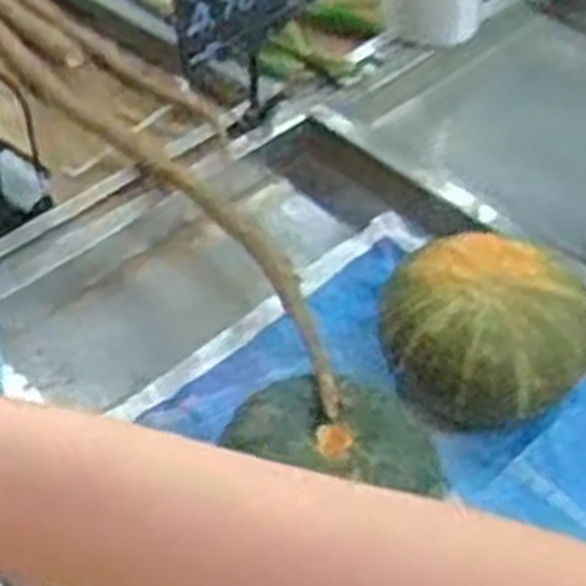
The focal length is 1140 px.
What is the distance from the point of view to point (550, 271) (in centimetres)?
85.9

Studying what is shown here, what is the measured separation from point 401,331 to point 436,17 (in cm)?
38.9

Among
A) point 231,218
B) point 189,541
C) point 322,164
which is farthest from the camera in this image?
point 322,164

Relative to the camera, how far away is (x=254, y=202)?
3.351 feet

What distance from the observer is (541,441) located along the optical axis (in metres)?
0.886

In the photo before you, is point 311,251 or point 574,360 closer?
point 574,360

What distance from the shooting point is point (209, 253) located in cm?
100.6

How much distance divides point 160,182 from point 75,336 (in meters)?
0.151

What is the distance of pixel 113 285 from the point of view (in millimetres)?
946

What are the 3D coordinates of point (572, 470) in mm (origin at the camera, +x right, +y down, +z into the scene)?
(208, 132, 869)

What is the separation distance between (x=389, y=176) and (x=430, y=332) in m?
0.196

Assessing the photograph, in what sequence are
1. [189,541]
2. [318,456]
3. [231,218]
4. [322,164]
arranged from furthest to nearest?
[322,164]
[231,218]
[318,456]
[189,541]

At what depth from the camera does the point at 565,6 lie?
1.136m

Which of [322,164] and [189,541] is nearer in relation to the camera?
[189,541]

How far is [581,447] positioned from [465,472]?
93 millimetres

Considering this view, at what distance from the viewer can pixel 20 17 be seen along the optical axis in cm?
117.1

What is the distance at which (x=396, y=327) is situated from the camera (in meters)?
0.871

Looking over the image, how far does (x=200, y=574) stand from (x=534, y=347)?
0.566m

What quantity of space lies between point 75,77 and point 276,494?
0.875 meters

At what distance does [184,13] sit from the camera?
0.929 meters

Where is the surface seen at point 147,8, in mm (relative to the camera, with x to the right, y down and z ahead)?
(-151, -296, 1167)

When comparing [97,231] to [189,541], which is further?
[97,231]

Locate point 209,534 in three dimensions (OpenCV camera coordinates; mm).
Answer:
(-23, 65, 313)
